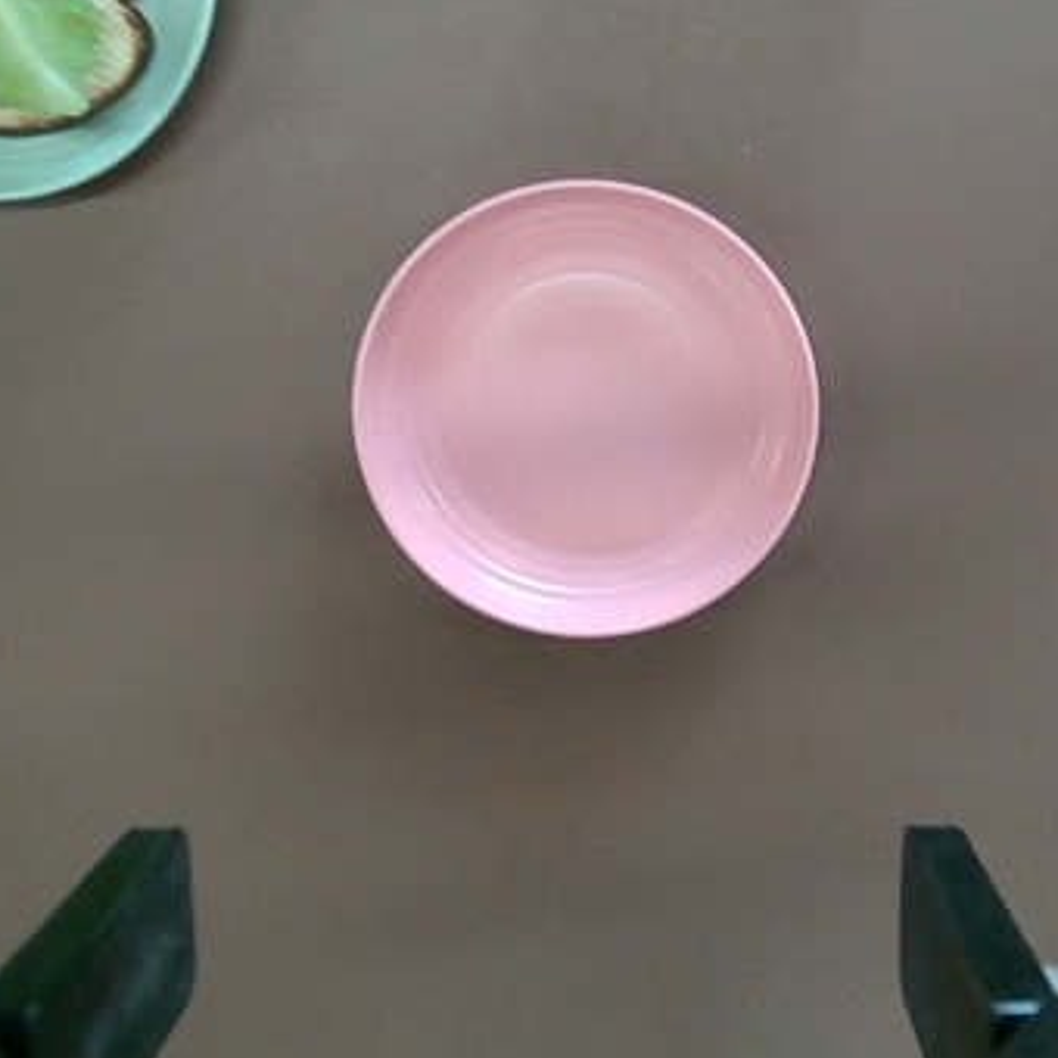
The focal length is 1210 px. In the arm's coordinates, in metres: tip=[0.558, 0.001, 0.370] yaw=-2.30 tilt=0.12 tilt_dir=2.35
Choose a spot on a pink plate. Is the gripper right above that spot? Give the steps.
Pink plate: at (586, 406)
Spot straight below the gripper: (607, 366)
Offset right in the image ≈ -0.010 m
Offset up in the image ≈ -0.017 m
Image right, in the arm's axes = (cos(yaw), sin(yaw)) = (cos(-2.30), sin(-2.30)) = (-0.666, -0.746)
Image up, in the arm's axes = (-sin(yaw), cos(yaw)) = (0.746, -0.666)
Move = offset right × image right + offset up × image up = -0.010 × (-0.666, -0.746) + (-0.017) × (0.746, -0.666) = (-0.006, 0.019) m
Goal = tip + move = (0.558, 0.001) + (-0.006, 0.019) = (0.552, 0.020) m
Length of the move = √((-0.006)² + 0.019²) = 0.01992 m
Lined up (within 0.02 m)? 0.01992 < 0.02, so yes
